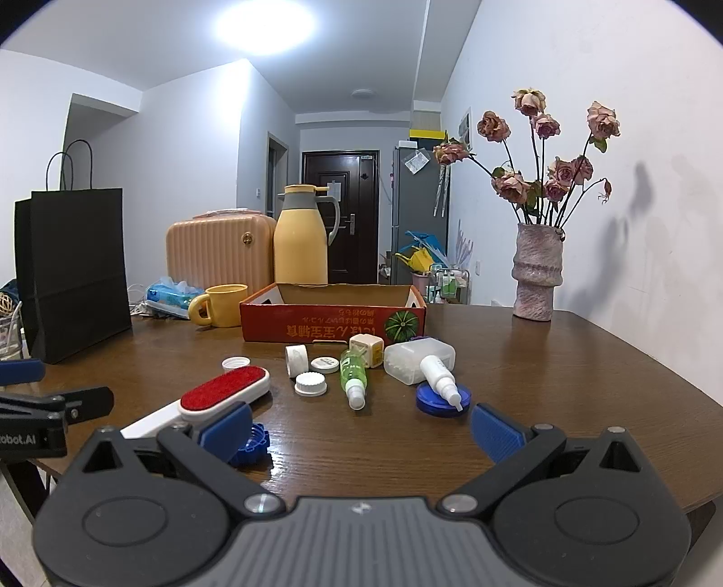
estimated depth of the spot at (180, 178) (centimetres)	274.8
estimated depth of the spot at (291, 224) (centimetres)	78.4
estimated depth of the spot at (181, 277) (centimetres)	81.2
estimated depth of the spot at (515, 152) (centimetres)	132.3
